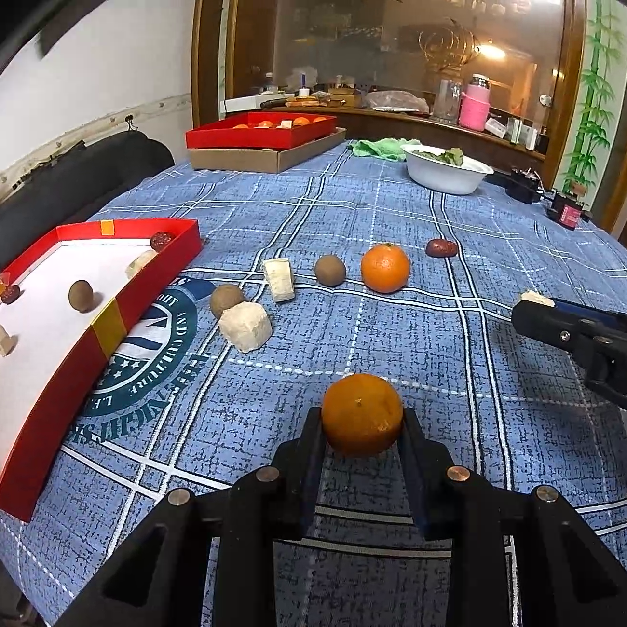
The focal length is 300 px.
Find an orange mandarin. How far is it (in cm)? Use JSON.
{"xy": [362, 414], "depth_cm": 10.3}
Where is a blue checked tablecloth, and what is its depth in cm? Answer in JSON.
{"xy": [523, 347], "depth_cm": 18.1}
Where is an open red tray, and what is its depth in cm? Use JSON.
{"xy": [113, 333], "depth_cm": 14.0}
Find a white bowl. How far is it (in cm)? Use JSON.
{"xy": [445, 169], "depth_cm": 34.8}
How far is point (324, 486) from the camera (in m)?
0.11
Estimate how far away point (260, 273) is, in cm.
21.4
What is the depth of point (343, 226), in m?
0.27
